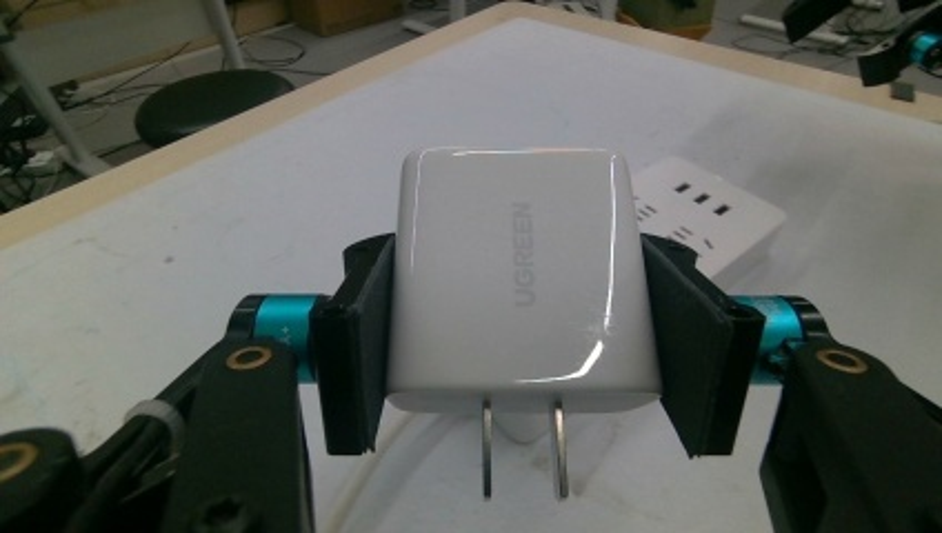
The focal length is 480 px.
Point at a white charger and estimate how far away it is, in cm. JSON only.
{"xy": [520, 334], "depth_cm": 9.0}
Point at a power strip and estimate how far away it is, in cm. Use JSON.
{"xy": [698, 212], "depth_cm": 29.1}
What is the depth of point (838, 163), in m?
0.401
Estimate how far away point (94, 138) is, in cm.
172.0
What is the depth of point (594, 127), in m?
0.438
